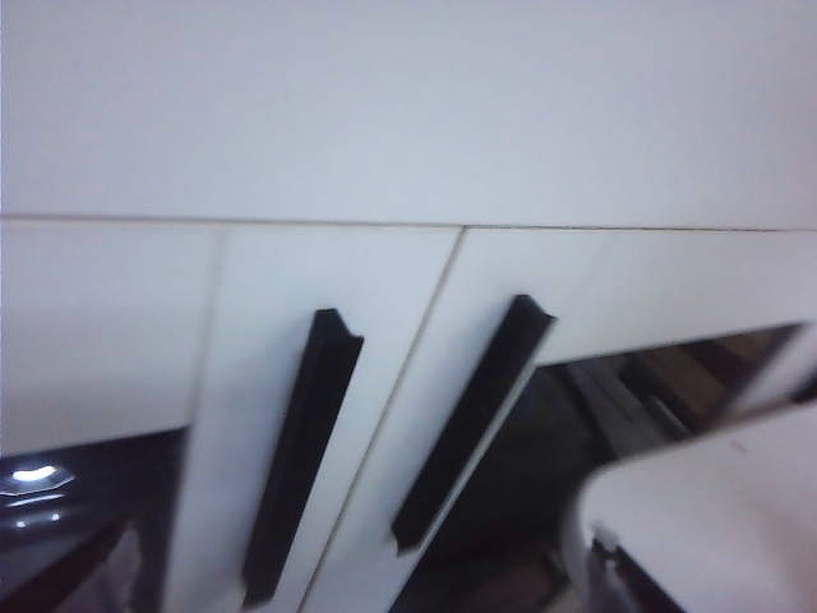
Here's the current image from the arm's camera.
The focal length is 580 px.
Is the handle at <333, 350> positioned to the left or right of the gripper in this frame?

Left

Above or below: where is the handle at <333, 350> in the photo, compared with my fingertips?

Above

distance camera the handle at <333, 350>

0.157 m

